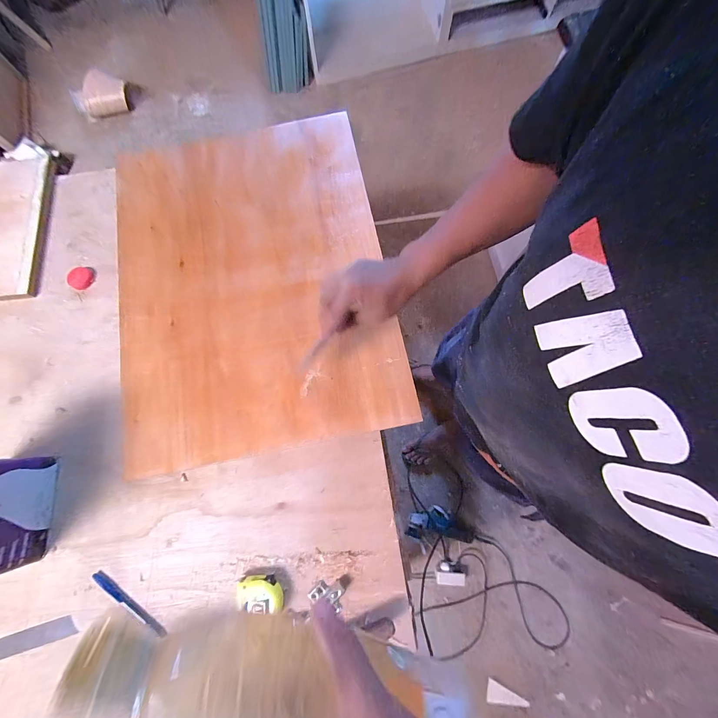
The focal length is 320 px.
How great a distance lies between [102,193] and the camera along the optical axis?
0.69 m

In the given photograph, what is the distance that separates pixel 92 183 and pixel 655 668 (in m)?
2.26

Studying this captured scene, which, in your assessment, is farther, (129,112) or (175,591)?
(129,112)

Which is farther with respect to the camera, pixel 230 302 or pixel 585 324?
pixel 230 302

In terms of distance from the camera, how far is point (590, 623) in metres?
1.19

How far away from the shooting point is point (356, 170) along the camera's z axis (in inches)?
24.96

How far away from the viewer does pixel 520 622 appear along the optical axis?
1.23 m

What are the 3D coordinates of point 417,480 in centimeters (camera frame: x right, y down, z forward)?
(24.0, 49.6, 129.3)

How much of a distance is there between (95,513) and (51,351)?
32.4 centimetres

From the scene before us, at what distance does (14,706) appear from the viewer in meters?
0.46

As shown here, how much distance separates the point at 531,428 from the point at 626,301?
14.0 cm

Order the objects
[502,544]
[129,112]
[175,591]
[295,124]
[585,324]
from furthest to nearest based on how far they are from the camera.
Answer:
[129,112] → [502,544] → [295,124] → [175,591] → [585,324]

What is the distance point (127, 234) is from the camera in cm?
63.8

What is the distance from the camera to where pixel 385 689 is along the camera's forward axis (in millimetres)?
191

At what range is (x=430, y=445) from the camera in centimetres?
132.1

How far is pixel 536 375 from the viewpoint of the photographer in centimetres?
25.1

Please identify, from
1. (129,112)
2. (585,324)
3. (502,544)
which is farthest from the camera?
(129,112)

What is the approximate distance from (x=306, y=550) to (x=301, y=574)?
0.03 m

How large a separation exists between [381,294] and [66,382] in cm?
63.3

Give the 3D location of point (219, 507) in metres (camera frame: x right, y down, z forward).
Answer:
(-0.234, 0.249, 0.529)

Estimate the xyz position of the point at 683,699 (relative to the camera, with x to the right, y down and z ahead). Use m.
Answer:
(1.116, 1.169, 1.084)

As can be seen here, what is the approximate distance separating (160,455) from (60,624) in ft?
0.94
